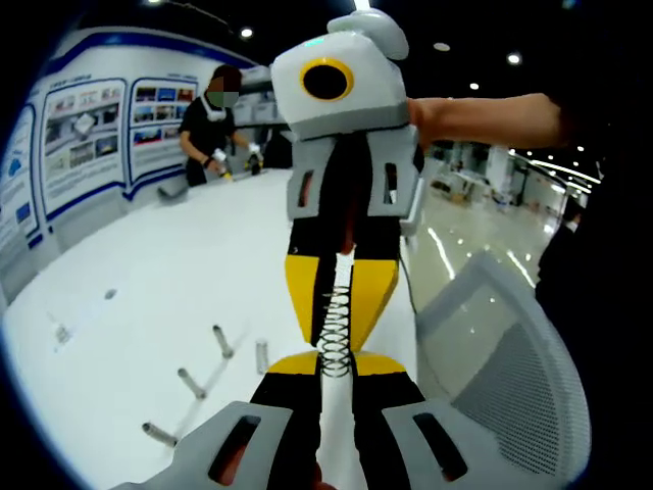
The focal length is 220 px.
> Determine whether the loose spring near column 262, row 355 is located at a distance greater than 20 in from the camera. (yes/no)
No
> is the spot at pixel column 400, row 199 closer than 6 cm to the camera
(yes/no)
No
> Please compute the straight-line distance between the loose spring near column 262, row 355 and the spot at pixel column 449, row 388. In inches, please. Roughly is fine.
Around 10 in
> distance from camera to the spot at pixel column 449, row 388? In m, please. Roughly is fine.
Around 0.22 m
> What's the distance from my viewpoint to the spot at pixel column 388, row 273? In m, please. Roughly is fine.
Around 0.09 m
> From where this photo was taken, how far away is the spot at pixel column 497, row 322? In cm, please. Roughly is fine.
Around 21 cm
